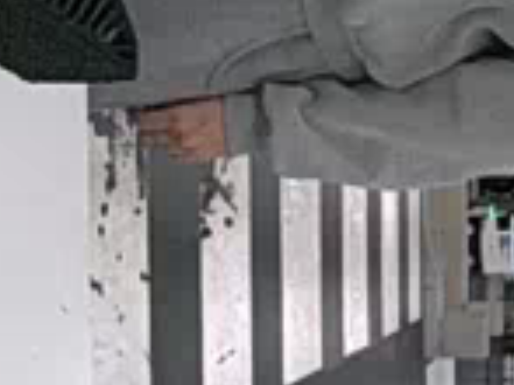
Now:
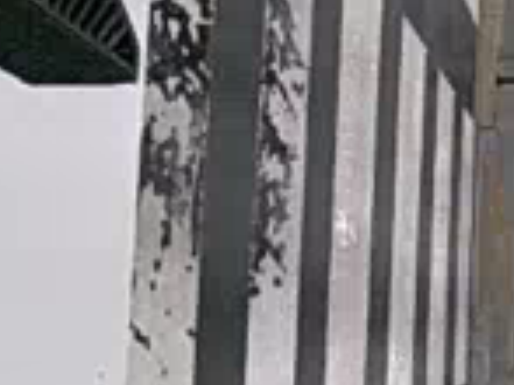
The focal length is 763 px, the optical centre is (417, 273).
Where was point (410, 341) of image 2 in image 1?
[364, 279]
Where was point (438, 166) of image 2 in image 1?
hidden
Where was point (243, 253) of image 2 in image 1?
[192, 194]
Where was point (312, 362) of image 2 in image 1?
[269, 302]
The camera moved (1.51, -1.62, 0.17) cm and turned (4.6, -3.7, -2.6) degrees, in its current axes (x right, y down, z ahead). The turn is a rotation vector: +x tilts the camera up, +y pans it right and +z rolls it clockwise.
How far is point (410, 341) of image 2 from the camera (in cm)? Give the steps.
Same point in image 1: (364, 279)
Lens distortion: small
Corrected for the turn = (364, 279) rotated by (-4.6, 3.7, 2.6) degrees = (412, 339)
Parallax in x = 412 - 410 = 2 px, too small to triangulate
Estimated depth ~ 450.8 cm
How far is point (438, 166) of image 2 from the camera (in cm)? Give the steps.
Same point in image 1: hidden, so can't triangulate
Estimated depth ~ 508.3 cm
